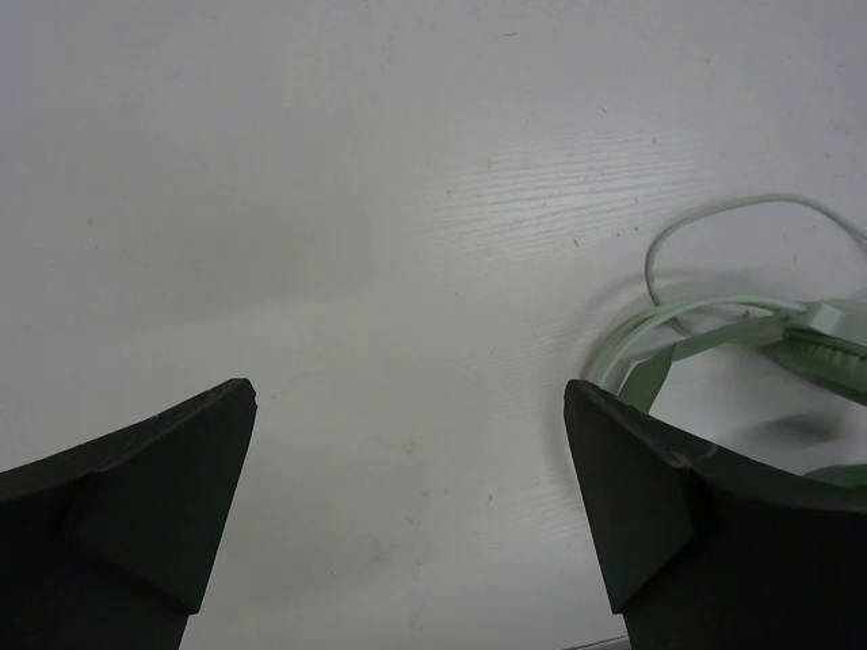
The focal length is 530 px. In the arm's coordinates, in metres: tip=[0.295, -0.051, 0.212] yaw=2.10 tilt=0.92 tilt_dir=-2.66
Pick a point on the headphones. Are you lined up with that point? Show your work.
Headphones: pixel (817, 339)
Where the gripper would land if it went straight down: (413, 366)
Error right in the image ≈ 0.235 m
Error up in the image ≈ 0.014 m
Image right, in the arm's axes = (cos(yaw), sin(yaw)) = (cos(2.10), sin(2.10)) = (-0.505, 0.863)
Image up, in the arm's axes = (-sin(yaw), cos(yaw)) = (-0.863, -0.505)
Move = error right × image right + error up × image up = 0.235 × (-0.505, 0.863) + 0.014 × (-0.863, -0.505) = (-0.131, 0.196) m
Target = tip + move = (0.295, -0.051) + (-0.131, 0.196) = (0.164, 0.145) m
Length of the move = √((-0.131)² + 0.196²) = 0.236 m
Lined up (within 0.02 m)? 0.236 ≥ 0.02, so no
